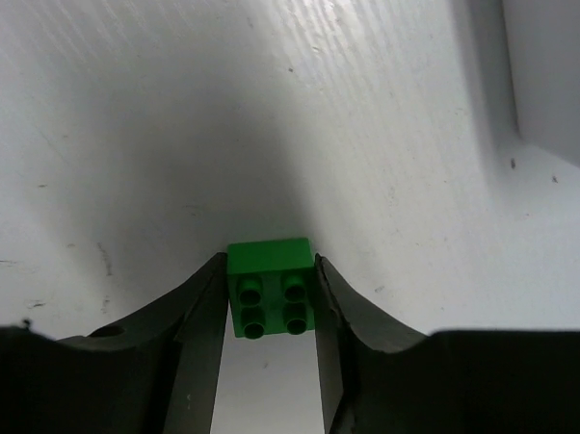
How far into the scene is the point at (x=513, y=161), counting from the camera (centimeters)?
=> It's 14.5 cm away.
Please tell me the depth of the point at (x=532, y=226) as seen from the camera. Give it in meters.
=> Roughly 0.163 m.
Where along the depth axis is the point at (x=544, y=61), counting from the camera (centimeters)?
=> The depth is 10.8 cm.
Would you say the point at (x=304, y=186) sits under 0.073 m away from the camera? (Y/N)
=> N
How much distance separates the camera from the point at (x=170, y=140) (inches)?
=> About 4.9 in from the camera.
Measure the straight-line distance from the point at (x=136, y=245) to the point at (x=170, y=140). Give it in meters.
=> Roughly 0.044 m in a straight line.
